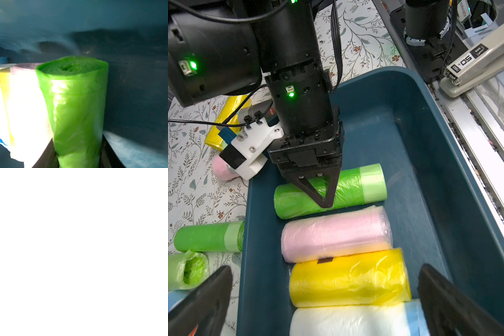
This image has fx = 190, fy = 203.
What's the distance between the gripper's fingertips and the pink roll at x=334, y=233, in centimetres? Answer in JSON.
=> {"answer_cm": 11.5}
What move do the gripper fingers need, in their own frame, to reach the stapler at x=497, y=49, in centimetres? Answer in JSON. Use signs: + is left and down and forward.
=> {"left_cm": -21.3, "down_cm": -10.5, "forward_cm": 20.4}
Do I correct left or right to get aligned with the white-and-blue roll at x=348, y=320? Answer in JSON.
=> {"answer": "right"}
how much the gripper must go left-right, up-down and front-back for touching the yellow roll at x=348, y=279, in centimetres? Answer in JSON. Positive means left and down and forward.
=> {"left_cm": -2.5, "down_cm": 9.2, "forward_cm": 5.9}
gripper pushed 2.4 centimeters where it points... still short of the white-and-blue roll at x=348, y=320? Answer in JSON.
=> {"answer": true}
Q: Based on the wrist camera image, which vertical direction must the end effector shift to point directly at the white-and-blue roll at x=348, y=320? Answer in JSON.
=> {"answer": "down"}
